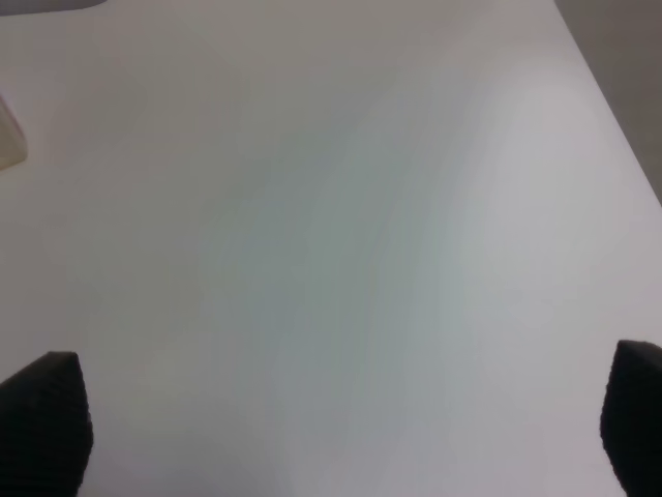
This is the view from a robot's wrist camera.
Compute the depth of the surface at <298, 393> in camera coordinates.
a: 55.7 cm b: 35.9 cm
b
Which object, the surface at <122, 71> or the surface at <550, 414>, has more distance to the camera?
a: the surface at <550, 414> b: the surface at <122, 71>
b
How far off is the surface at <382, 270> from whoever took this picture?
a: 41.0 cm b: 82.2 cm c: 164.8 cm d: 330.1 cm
a
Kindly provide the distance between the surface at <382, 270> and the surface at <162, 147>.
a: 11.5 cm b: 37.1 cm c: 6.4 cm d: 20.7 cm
d
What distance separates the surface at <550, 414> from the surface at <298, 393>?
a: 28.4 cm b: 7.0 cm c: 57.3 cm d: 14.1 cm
d
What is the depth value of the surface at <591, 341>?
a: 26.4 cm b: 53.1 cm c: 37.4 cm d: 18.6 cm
c
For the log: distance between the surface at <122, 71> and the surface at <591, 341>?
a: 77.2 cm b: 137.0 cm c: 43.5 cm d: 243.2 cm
c
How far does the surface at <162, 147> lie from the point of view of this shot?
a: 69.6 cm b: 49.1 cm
b
